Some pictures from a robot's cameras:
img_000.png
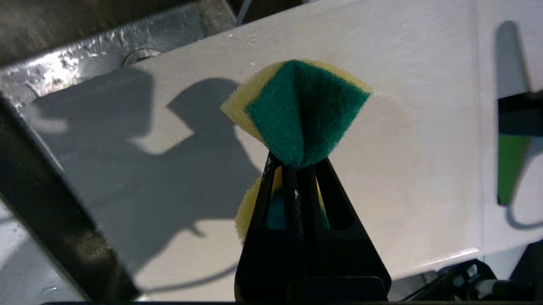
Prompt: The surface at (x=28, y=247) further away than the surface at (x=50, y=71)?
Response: Nope

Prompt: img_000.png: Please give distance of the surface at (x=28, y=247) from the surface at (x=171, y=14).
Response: Approximately 50.5 centimetres.

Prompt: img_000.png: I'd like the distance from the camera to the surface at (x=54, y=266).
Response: Approximately 31.8 centimetres.

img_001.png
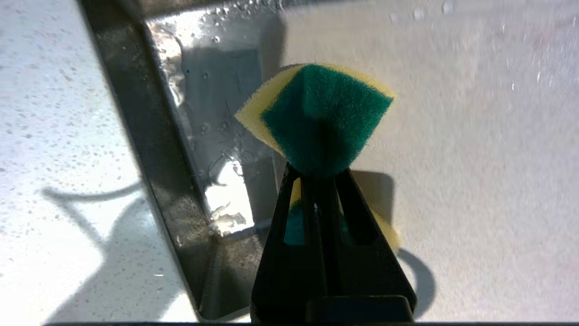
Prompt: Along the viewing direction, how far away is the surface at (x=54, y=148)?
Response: The depth is 26.9 centimetres.

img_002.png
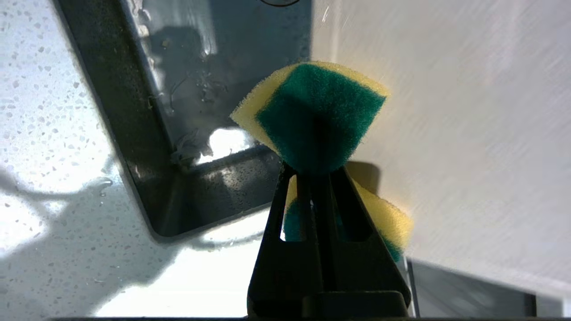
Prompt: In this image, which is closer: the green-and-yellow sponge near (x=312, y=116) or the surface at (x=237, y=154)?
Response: That's the green-and-yellow sponge near (x=312, y=116).

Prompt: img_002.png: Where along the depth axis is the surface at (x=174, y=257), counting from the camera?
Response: 26.9 centimetres or so.

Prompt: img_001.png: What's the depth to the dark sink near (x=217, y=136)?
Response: The camera is 49.4 centimetres from the dark sink near (x=217, y=136).

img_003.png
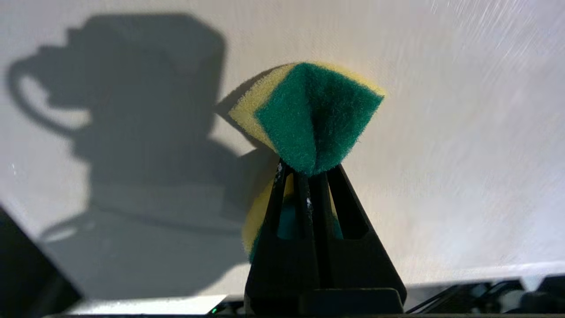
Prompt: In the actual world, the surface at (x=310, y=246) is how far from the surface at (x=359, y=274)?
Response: approx 1.5 centimetres

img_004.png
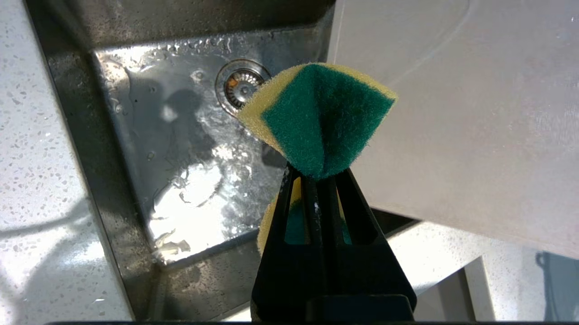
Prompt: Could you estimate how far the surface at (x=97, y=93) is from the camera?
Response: Roughly 46.2 centimetres.

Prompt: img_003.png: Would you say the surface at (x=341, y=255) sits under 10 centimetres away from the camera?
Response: Yep

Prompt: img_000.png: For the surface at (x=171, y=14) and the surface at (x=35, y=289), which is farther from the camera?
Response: I'd go with the surface at (x=171, y=14).

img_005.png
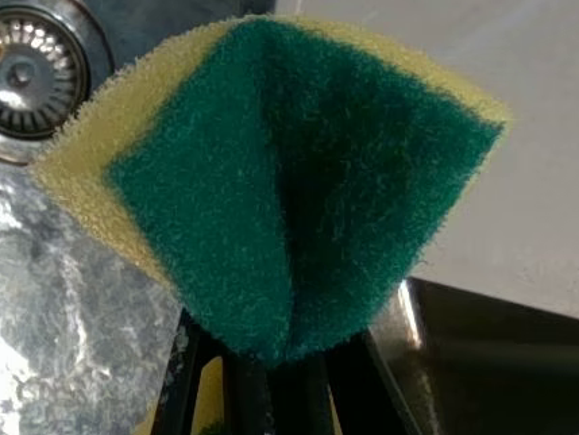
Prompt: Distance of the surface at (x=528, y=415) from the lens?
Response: The camera is 51.8 centimetres from the surface at (x=528, y=415).

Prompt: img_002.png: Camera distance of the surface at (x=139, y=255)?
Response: 26.0 centimetres, roughly.

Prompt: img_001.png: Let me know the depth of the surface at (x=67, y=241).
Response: The camera is 27.4 centimetres from the surface at (x=67, y=241).

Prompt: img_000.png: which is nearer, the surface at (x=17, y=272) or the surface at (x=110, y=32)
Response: the surface at (x=17, y=272)

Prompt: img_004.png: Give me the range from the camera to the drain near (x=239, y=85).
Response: Approximately 56.5 centimetres.

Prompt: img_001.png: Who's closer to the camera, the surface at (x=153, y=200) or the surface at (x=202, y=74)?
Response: That would be the surface at (x=153, y=200).

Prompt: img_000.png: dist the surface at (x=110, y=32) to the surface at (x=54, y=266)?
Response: roughly 44.4 centimetres

